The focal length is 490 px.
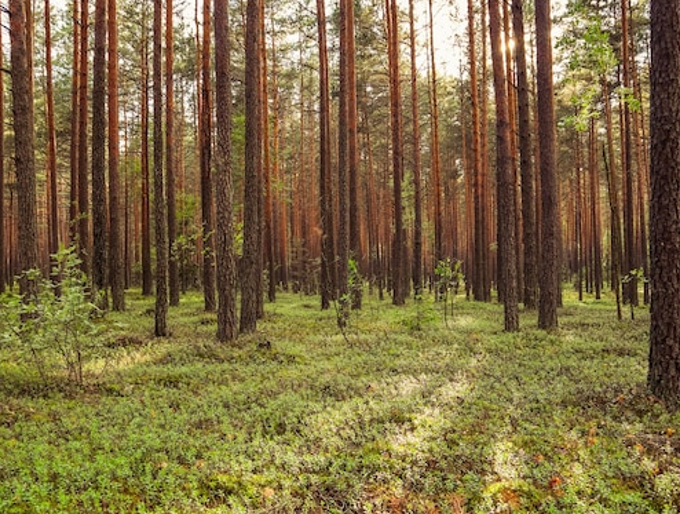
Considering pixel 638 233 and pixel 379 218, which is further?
pixel 379 218

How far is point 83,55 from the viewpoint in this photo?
1576cm

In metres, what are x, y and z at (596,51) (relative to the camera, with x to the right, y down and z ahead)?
(4.66, -3.72, 8.81)

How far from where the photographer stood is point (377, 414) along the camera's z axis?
6127 mm

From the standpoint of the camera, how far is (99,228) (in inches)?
572

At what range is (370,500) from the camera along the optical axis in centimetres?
396

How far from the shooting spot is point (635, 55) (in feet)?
67.8

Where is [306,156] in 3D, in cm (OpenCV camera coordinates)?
(-256, -777, 3870)

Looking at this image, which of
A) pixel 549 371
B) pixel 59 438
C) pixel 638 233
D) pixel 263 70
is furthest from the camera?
pixel 638 233

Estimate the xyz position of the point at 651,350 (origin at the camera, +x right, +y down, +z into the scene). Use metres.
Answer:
(4.18, 1.25, 6.32)

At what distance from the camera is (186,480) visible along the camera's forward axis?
4341 millimetres

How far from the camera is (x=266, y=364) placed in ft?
31.0

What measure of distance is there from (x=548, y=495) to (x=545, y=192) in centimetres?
973

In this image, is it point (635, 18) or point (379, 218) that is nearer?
point (635, 18)

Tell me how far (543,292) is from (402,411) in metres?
7.54

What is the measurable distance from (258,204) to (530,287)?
10163 millimetres

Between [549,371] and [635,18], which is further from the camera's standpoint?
[635,18]

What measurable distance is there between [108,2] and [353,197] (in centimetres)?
999

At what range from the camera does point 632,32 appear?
19303 millimetres

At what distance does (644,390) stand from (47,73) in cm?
2198

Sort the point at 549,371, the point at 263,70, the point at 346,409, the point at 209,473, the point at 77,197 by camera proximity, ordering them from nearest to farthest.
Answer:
the point at 209,473
the point at 346,409
the point at 549,371
the point at 77,197
the point at 263,70

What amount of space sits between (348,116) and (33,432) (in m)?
13.6

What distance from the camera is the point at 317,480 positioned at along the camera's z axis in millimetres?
4368
